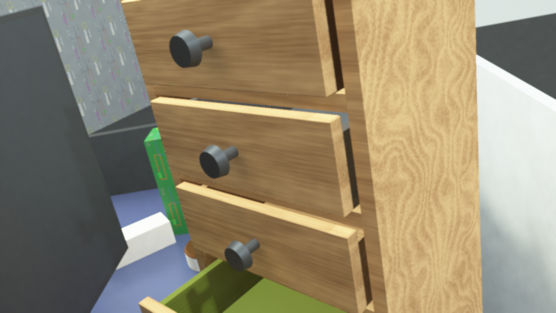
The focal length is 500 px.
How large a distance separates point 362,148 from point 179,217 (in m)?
0.668

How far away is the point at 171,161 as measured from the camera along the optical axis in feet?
1.601

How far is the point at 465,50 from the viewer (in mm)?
425

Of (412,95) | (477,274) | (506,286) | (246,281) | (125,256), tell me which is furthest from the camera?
(506,286)

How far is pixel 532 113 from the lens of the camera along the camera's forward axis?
72.9cm

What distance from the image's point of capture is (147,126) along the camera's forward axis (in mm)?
1124

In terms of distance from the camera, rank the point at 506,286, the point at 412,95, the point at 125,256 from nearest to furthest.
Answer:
the point at 412,95
the point at 125,256
the point at 506,286

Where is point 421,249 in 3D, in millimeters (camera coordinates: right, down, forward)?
(119, 78, 414)

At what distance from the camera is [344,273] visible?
384 millimetres

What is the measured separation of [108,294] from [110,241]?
0.154 metres

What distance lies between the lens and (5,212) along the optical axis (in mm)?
511

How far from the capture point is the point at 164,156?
2.935 ft

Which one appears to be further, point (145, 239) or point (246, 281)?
point (145, 239)

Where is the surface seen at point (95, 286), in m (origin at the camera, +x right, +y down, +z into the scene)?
(-0.243, 0.174, 0.663)

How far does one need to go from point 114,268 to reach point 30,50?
12.67 inches

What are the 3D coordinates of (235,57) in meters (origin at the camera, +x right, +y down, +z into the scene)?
(-0.031, -0.073, 0.364)

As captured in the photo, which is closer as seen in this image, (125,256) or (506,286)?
(125,256)

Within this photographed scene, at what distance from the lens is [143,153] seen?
3.759ft

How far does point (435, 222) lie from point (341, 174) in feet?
0.429

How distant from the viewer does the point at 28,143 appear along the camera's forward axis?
56.3cm

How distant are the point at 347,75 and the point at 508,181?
2.162 feet

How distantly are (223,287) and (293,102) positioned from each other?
28.2 cm
